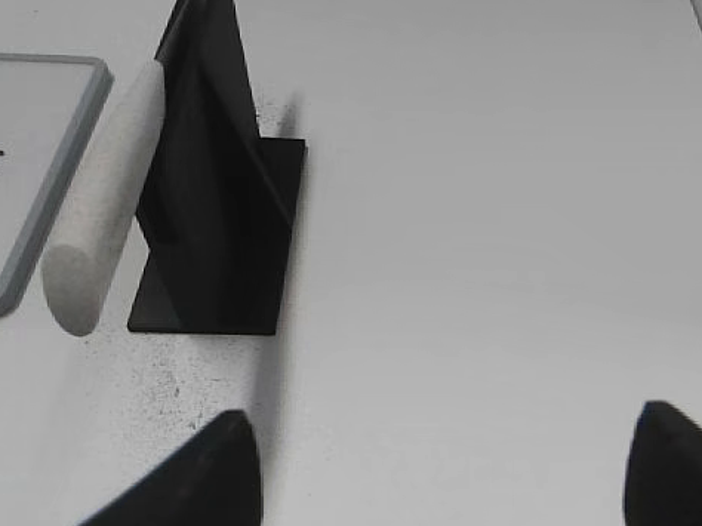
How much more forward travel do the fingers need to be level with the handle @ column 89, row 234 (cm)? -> 13.8
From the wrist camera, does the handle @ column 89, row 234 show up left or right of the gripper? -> left
